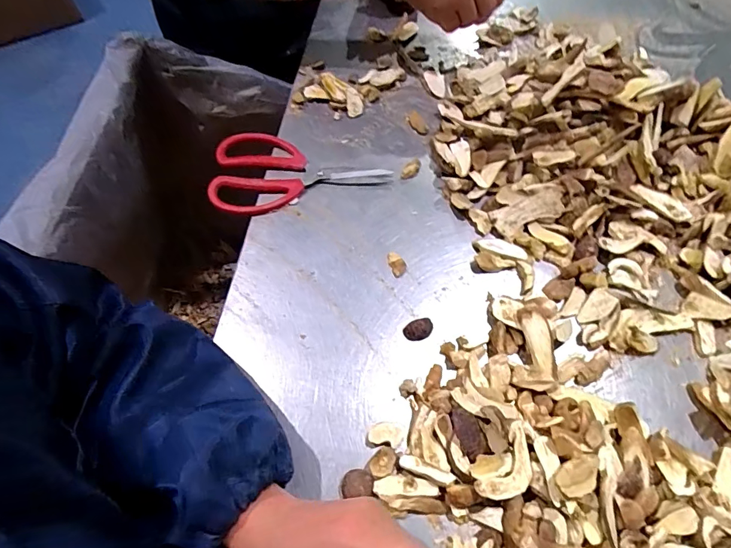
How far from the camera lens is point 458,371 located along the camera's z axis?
37.6cm

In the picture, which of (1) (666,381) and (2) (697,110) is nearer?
(1) (666,381)

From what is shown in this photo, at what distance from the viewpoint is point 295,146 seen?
0.491m

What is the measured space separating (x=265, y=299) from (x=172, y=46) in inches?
18.93

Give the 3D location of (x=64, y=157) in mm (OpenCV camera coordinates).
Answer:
(-372, -145, 546)

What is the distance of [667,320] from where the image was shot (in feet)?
1.296

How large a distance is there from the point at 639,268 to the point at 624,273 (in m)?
0.015

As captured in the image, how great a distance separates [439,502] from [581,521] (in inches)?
4.06

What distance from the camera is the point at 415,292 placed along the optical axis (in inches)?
16.45

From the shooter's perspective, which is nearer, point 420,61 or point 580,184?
point 580,184

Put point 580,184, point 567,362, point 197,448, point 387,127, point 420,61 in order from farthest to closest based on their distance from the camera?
point 420,61 > point 387,127 > point 580,184 > point 567,362 > point 197,448

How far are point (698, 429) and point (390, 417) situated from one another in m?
0.253

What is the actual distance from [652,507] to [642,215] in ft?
0.856

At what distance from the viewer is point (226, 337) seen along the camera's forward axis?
15.45 inches

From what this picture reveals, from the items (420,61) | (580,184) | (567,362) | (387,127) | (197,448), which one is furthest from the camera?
(420,61)

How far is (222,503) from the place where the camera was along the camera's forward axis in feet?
0.856

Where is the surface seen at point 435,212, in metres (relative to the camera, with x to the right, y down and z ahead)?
(0.073, -0.064, 0.461)

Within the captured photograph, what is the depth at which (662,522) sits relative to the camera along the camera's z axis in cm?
31.3

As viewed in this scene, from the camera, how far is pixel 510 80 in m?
0.532

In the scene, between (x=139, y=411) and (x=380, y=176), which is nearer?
(x=139, y=411)

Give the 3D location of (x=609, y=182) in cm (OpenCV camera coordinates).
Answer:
(24.5, -9.2, 44.3)

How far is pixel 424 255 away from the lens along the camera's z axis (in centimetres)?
43.5

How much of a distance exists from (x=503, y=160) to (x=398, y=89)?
17.1 centimetres
